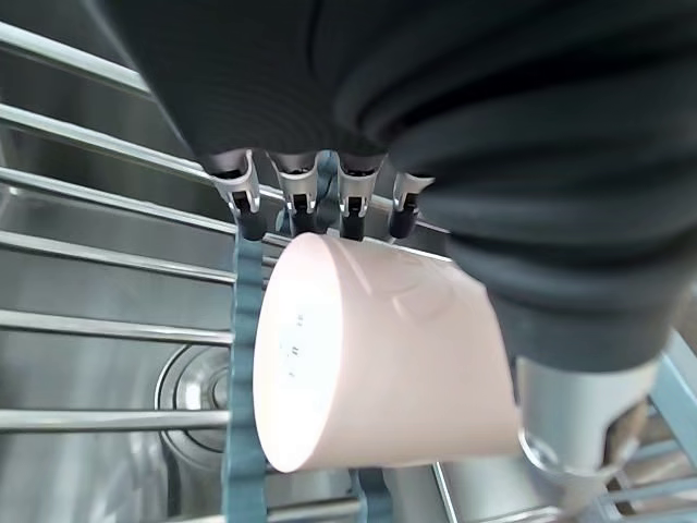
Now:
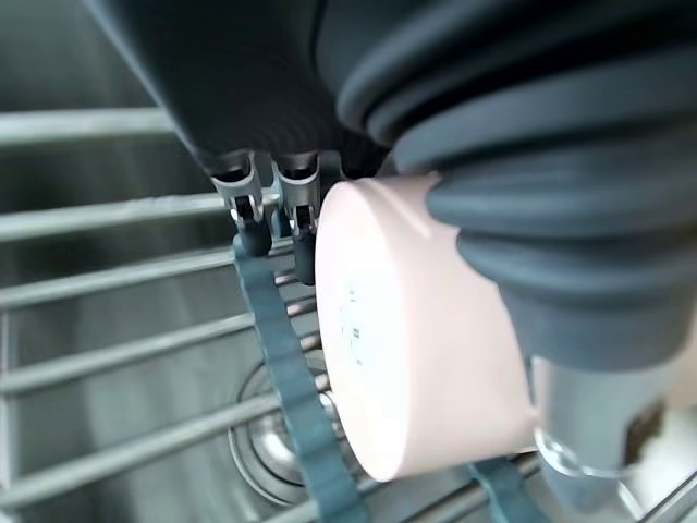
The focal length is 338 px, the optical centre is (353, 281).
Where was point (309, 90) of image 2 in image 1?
on the gripper
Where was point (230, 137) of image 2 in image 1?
on the gripper
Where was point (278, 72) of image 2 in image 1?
on the gripper
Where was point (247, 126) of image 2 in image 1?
on the gripper
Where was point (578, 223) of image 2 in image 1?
on the gripper
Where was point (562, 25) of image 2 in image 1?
on the gripper
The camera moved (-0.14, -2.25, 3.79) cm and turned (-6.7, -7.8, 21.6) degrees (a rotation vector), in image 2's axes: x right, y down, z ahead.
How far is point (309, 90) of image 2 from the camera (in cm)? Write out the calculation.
Same point in image 1: it moves with the camera, so can't triangulate
Depth: about 6.7 cm
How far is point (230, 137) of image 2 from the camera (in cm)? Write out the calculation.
Same point in image 1: it moves with the camera, so can't triangulate
Depth: about 8.3 cm
